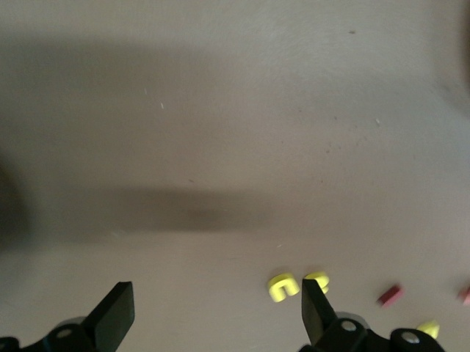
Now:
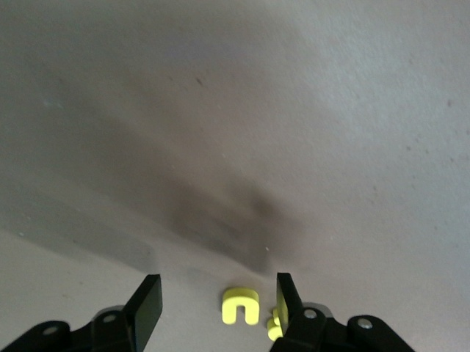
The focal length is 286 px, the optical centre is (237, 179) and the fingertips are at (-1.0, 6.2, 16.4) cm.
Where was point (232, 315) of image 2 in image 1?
[278, 295]
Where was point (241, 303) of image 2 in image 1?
[282, 284]
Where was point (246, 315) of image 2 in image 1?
[288, 290]
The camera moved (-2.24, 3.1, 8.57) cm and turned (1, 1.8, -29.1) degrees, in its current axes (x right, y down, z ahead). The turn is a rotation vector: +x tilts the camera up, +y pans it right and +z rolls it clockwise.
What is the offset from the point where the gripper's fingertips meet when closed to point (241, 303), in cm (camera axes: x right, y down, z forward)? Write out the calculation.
In image 1: (282, 284)
Lens distortion: small
Without the rotation = (282, 284) rotated by (-1, -1.8, 29.1) degrees = (215, 296)
Disparity in x = 215 − 241 = -26 px
Pixels from centre = 215 − 237 = -22 px
Depth = (focal length × move right − pixels from centre × move ahead) ÷ disparity = (286 × (-2.24) − (-22) × 8.57) ÷ (-26) = (-640.64 − (-188.54)) ÷ (-26) = -452.1 ÷ (-26) = 17.4 cm
Right of the camera = (x − centre x) × depth ÷ focal length = (241 − 237) × 17.4 ÷ 286 = 0.2 cm
Down from the camera = (y − centre y) × depth ÷ focal length = (303 − 179) × 17.4 ÷ 286 = 7.5 cm
From the fingertips = (right, down, depth) − fingertips = (0.2, 7.5, 17.4) − (-1.0, 6.2, 16.4) = (1.2, 1.3, 1.0) cm
If I closed now, would that point be between the fingertips? maybe
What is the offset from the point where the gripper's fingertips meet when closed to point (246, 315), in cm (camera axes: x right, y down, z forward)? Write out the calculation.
In image 1: (288, 290)
Lens distortion: small
Without the rotation = (288, 290) rotated by (-1, -1.8, 29.1) degrees = (218, 304)
Disparity in x = 218 − 246 = -28 px
Pixels from centre = 218 − 237 = -19 px
Depth = (focal length × move right − pixels from centre × move ahead) ÷ disparity = (286 × (-2.24) − (-19) × 8.57) ÷ (-28) = (-640.64 − (-162.83)) ÷ (-28) = -477.81 ÷ (-28) = 17.1 cm
Right of the camera = (x − centre x) × depth ÷ focal length = (246 − 237) × 17.1 ÷ 286 = 0.5 cm
Down from the camera = (y − centre y) × depth ÷ focal length = (315 − 179) × 17.1 ÷ 286 = 8.1 cm
From the fingertips = (right, down, depth) − fingertips = (0.5, 8.1, 17.1) − (-1.0, 6.2, 16.4) = (1.5, 1.9, 0.7) cm
If I closed now, would that point be between the fingertips? no
